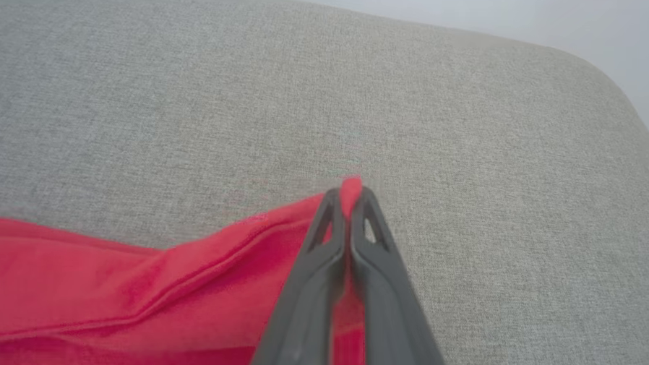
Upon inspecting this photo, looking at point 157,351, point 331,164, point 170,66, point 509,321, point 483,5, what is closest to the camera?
point 157,351

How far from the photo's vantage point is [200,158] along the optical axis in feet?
0.668

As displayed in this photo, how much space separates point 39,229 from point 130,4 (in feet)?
0.630

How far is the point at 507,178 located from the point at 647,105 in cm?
55.4

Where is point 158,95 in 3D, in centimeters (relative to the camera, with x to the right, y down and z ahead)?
(-10.0, -5.3, 22.7)

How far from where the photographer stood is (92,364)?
0.482ft

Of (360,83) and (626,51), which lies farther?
(626,51)

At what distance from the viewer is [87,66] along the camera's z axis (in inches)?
9.23

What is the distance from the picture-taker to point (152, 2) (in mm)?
288

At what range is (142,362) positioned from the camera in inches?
5.89

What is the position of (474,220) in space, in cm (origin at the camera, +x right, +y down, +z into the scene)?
(9.0, 2.3, 20.3)

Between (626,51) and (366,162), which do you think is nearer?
(366,162)

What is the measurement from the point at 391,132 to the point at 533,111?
0.134m

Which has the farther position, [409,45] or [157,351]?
[409,45]

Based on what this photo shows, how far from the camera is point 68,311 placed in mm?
149

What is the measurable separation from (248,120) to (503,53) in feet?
0.843

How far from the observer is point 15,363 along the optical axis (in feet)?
0.472

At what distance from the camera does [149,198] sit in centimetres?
18.7

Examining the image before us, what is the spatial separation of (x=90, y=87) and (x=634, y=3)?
613 millimetres

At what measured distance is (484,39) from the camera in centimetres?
34.5

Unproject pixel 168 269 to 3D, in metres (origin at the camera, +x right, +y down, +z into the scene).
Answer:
(-0.066, 0.037, 0.158)

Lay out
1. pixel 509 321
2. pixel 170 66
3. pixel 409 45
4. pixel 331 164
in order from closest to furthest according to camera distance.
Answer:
pixel 509 321 < pixel 331 164 < pixel 170 66 < pixel 409 45

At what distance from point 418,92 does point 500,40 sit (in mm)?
164
